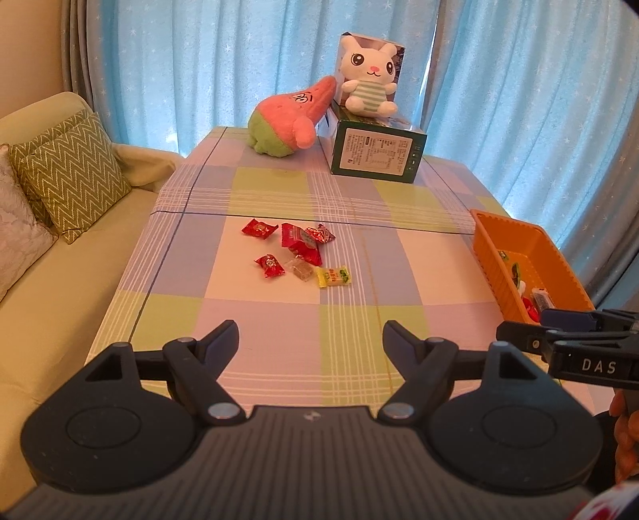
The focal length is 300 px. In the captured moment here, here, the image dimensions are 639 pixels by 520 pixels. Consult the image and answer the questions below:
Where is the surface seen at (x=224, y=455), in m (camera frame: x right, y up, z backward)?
(-0.016, -0.038, -0.045)

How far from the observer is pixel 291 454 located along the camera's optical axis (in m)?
0.05

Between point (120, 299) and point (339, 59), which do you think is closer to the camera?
point (120, 299)

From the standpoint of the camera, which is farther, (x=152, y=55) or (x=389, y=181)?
(x=152, y=55)

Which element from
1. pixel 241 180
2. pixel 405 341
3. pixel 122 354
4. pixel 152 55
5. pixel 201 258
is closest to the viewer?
pixel 122 354

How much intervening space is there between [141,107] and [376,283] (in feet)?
4.02

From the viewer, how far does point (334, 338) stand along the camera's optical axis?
343 millimetres

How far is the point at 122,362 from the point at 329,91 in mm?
711

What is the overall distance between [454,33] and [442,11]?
0.08 m

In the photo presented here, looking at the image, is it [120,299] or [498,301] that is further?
[498,301]

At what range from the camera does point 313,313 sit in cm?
36.6

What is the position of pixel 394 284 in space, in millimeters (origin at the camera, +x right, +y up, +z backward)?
(121, -46, -422)

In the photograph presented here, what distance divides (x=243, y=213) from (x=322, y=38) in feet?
2.21

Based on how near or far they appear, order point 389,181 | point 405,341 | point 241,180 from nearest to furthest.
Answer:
point 405,341, point 241,180, point 389,181

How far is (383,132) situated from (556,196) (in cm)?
82.0

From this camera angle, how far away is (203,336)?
0.32 metres

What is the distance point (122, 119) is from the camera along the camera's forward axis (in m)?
1.07

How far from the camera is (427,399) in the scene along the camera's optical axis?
6.3cm

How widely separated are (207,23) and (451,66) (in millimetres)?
825

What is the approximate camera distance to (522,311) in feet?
1.06

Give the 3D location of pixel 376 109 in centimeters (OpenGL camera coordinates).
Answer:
(13.9, 30.5, -57.4)

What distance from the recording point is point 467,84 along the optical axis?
760mm

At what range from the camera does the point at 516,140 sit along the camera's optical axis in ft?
2.57
